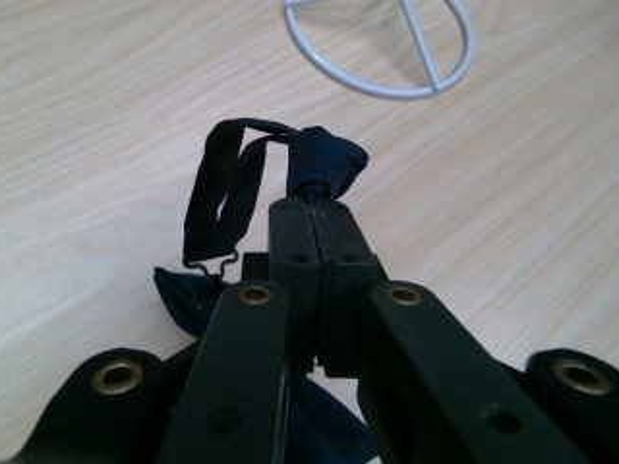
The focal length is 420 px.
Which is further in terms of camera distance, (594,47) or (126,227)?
(594,47)

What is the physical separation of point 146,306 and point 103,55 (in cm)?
15.7

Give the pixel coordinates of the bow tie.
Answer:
(322,161)

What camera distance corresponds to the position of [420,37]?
0.906ft

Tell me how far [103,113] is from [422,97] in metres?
0.199

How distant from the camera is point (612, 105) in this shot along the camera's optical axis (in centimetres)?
32.2

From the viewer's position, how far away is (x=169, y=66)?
0.249m

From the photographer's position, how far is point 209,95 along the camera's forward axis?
24.7 centimetres

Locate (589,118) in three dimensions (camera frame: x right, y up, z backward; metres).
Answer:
(0.196, 0.080, -0.310)

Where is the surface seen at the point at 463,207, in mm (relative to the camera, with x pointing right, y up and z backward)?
(90, 14, -256)

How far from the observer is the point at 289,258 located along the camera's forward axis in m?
0.087

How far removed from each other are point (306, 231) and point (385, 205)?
153 millimetres

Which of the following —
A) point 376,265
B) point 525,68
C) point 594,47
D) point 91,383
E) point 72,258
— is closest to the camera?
point 91,383

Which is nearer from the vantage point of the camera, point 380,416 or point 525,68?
point 380,416

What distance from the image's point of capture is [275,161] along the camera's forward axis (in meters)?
0.239

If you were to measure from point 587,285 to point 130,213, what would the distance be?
10.21 inches

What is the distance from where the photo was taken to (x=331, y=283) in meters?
0.086

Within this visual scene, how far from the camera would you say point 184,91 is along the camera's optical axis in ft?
0.801
